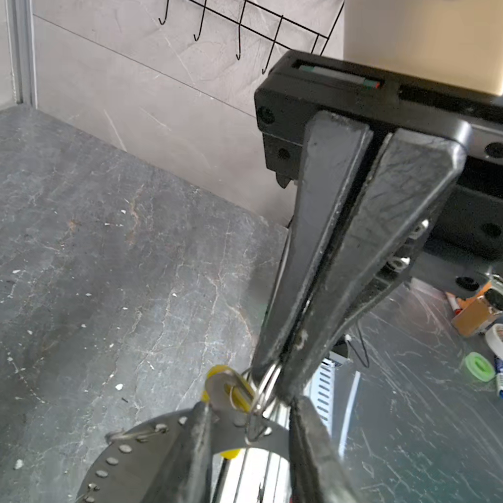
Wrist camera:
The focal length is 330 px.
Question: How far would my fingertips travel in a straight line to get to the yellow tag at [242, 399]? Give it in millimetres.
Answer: 6

